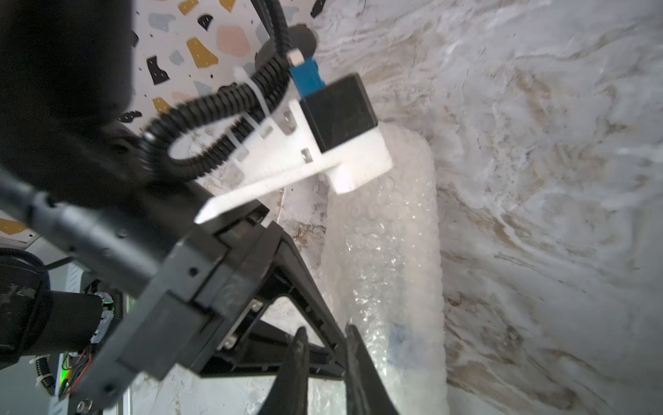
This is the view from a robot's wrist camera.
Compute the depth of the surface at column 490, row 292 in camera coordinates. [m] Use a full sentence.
Looking through the camera, the surface at column 490, row 292 is about 0.175 metres away.
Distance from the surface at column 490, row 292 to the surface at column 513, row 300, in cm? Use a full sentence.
The distance separating the surface at column 513, row 300 and the surface at column 490, row 292 is roughly 1.4 centimetres.
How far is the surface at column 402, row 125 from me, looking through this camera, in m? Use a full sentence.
The surface at column 402, row 125 is at a depth of 0.262 metres.
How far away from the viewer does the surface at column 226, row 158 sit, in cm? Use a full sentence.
The depth of the surface at column 226, row 158 is 11.5 centimetres.
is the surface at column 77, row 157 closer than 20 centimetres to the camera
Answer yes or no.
yes
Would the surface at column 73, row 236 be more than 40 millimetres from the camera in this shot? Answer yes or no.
yes
